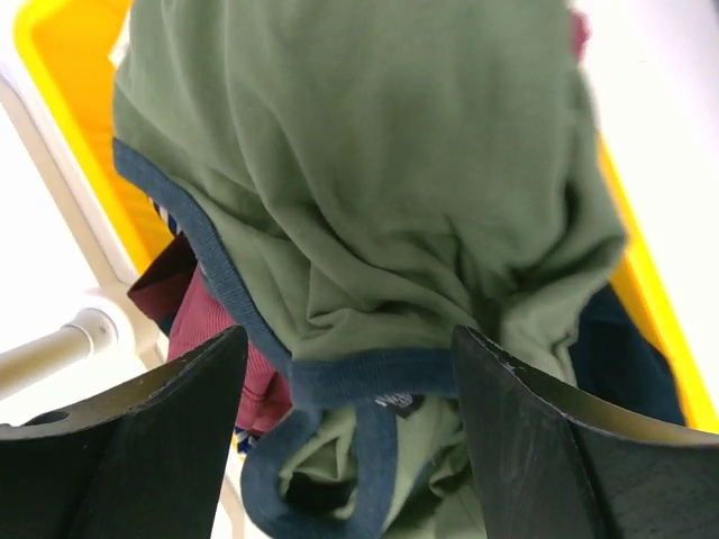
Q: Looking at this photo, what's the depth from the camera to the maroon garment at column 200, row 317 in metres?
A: 0.206 m.
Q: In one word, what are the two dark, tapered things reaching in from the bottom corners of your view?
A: Fingers
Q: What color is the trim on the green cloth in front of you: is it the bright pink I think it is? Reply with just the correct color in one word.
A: Blue
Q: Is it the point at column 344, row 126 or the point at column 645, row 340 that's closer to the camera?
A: The point at column 344, row 126.
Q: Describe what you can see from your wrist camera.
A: A crumpled green cloth with dark blue trim fills most of the view, lying over other fabrics in maroon and dark blue. Bright yellow-orange edges show on both sides of the pile, with pale surfaces beyond them. Two black gripper fingers reach in from the bottom, close to the cloth.
